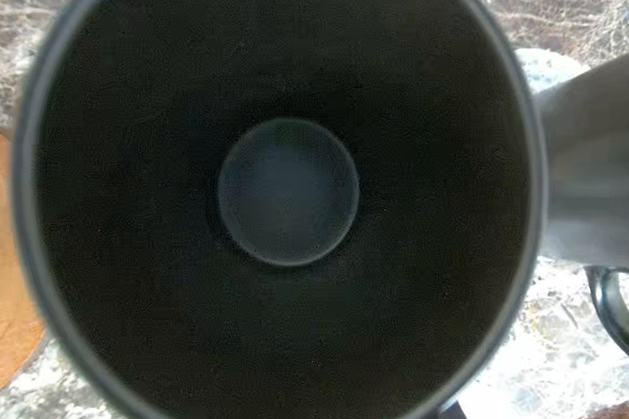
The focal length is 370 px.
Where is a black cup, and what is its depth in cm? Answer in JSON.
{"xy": [281, 194], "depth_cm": 14.9}
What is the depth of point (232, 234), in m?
0.14
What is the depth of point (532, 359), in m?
0.19
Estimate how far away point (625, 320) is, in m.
0.17
